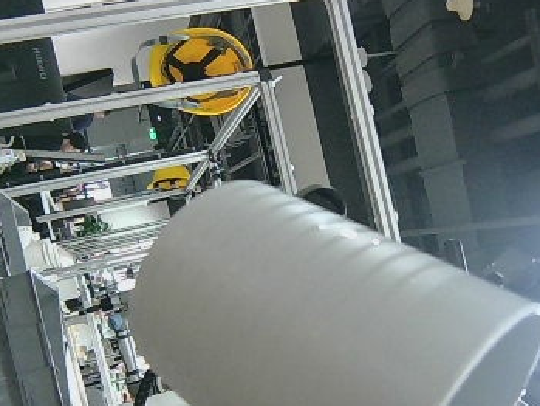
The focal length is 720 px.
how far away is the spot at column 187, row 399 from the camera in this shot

0.204 meters

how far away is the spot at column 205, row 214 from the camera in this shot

0.213 meters

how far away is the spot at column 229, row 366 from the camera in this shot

0.183 meters

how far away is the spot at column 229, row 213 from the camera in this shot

0.210 meters

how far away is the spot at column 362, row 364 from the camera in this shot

0.160 meters

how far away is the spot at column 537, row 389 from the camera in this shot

0.311 meters

